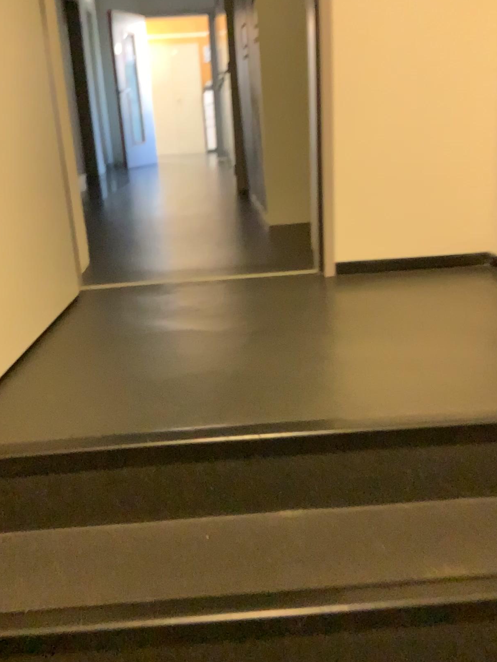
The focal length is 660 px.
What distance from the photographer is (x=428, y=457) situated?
1279 mm

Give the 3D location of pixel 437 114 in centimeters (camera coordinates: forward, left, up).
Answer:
(227, -65, 75)

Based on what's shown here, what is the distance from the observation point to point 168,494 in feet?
4.22

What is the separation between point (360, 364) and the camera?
1.56 m

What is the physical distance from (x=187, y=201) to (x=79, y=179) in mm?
1881

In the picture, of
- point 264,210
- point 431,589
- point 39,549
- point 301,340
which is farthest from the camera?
point 264,210

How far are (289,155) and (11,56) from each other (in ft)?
7.31

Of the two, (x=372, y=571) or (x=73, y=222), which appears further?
(x=73, y=222)

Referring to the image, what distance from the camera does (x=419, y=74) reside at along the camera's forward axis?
223 centimetres

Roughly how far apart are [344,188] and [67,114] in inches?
43.1

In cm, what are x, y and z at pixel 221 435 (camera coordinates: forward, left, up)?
(128, 5, -20)

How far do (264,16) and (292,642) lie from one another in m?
3.15

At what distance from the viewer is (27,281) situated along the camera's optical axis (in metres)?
1.76

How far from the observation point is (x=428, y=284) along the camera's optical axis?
2.23 metres

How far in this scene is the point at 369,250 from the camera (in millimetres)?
2412

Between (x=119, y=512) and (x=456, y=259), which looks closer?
(x=119, y=512)

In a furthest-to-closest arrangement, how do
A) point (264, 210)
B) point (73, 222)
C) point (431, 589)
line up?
point (264, 210)
point (73, 222)
point (431, 589)

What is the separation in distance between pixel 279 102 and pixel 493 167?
1.69 metres

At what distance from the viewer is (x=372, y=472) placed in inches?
50.5

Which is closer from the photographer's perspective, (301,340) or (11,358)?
(11,358)

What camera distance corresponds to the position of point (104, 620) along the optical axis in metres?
1.08

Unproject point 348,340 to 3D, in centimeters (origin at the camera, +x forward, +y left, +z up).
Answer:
(173, -26, -2)

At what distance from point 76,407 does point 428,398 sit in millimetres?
742
